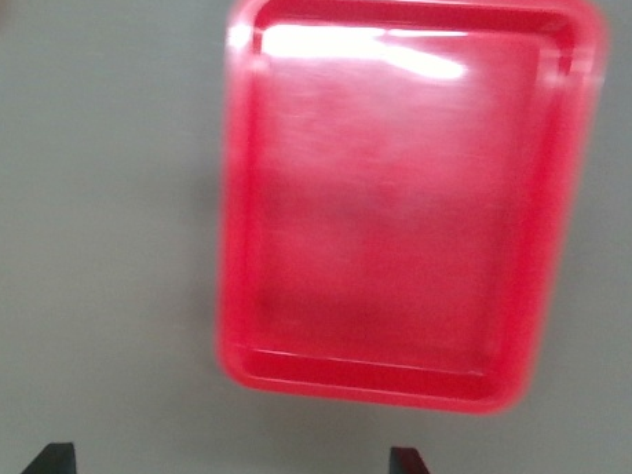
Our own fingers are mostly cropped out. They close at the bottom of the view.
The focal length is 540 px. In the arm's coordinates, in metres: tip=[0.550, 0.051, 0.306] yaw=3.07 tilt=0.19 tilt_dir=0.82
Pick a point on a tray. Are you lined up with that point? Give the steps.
Tray: pixel (409, 196)
Where the gripper would land: (299, 241)
Error right in the image: about 0.091 m
Error up in the image: about 0.041 m
Image right, in the arm's axes = (cos(yaw), sin(yaw)) = (cos(3.07), sin(3.07)) = (-0.997, 0.072)
Image up, in the arm's axes = (-sin(yaw), cos(yaw)) = (-0.072, -0.997)
Move = error right * image right + error up * image up = 0.091 * (-0.997, 0.072) + 0.041 * (-0.072, -0.997) = (-0.094, -0.034) m
Goal = tip + move = (0.550, 0.051) + (-0.094, -0.034) = (0.456, 0.017) m
Length of the move = sqrt((-0.094)^2 + (-0.034)^2) = 0.100 m
Lined up (within 0.02 m)? 0.100 >= 0.02, so no
